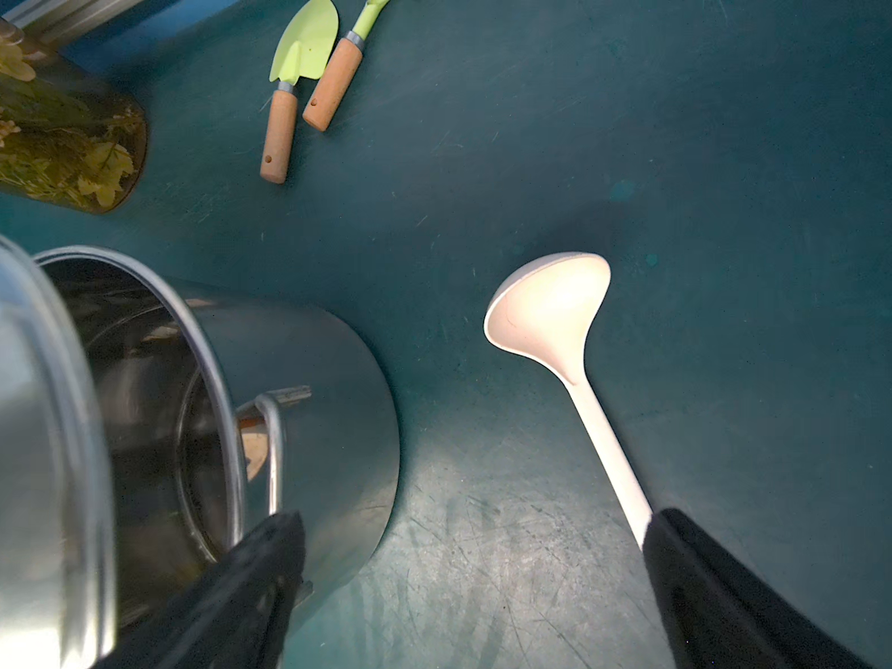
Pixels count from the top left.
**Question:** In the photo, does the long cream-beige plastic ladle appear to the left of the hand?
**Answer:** no

